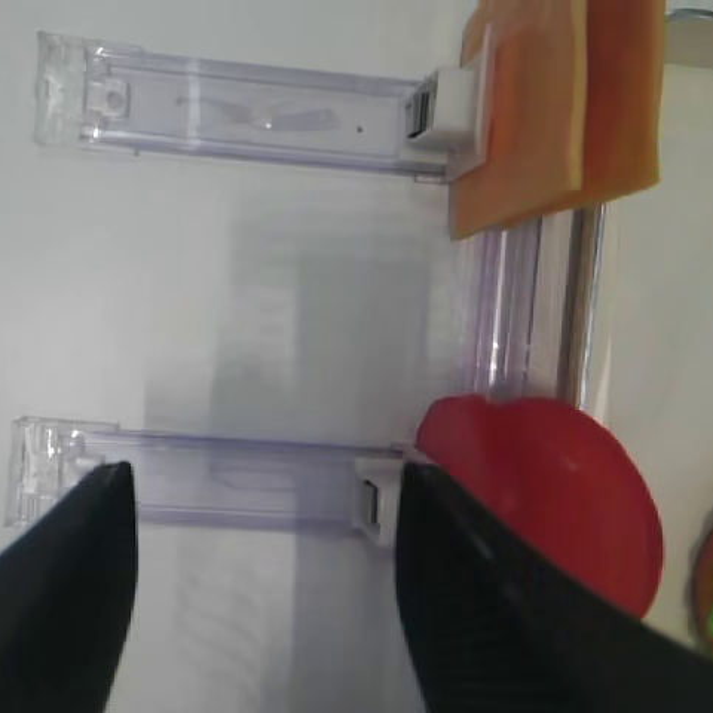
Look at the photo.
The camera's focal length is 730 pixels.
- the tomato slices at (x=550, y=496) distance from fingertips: 131 mm
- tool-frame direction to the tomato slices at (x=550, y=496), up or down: down
